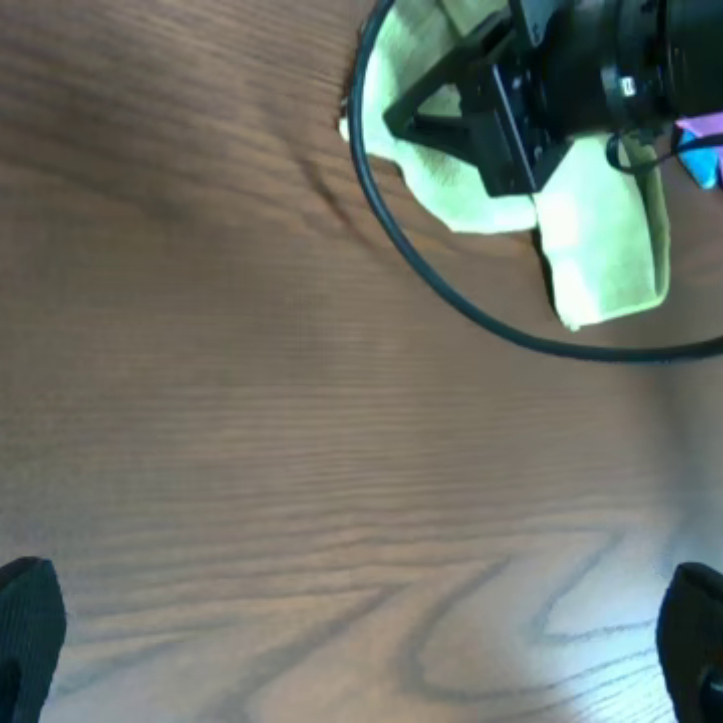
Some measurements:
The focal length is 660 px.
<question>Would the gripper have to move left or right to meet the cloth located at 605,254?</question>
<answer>right</answer>
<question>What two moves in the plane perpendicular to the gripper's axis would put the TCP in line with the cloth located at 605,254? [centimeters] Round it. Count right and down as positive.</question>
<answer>(17, 6)</answer>
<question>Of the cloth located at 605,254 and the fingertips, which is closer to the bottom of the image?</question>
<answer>the fingertips</answer>
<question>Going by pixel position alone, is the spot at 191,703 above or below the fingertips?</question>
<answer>below</answer>
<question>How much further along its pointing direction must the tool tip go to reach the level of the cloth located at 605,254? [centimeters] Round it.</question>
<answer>37</answer>
